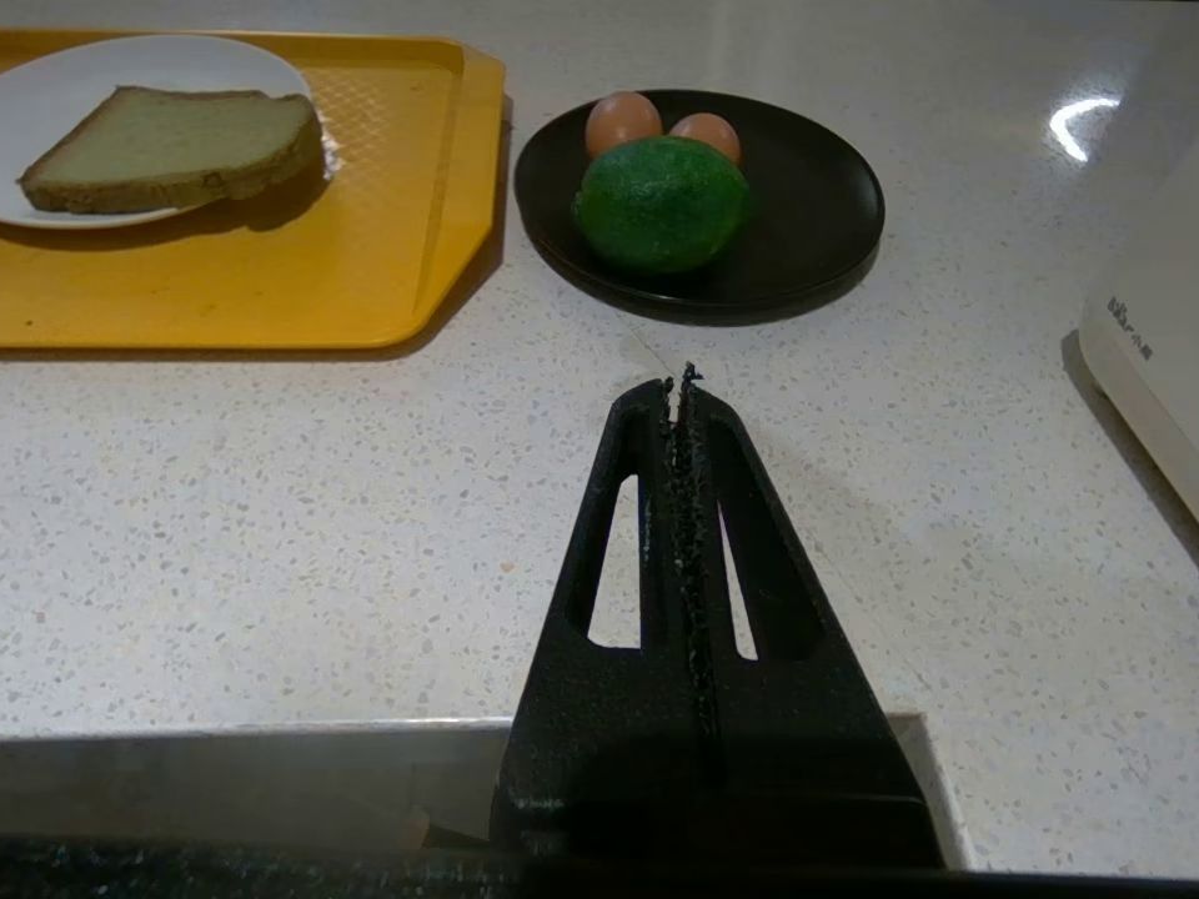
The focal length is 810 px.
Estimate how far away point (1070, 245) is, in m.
0.452
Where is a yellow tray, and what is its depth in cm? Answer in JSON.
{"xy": [292, 270], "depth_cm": 41.2}
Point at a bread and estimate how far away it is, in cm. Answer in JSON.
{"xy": [170, 147], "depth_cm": 42.3}
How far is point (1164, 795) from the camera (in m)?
0.265
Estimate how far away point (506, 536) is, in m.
0.319
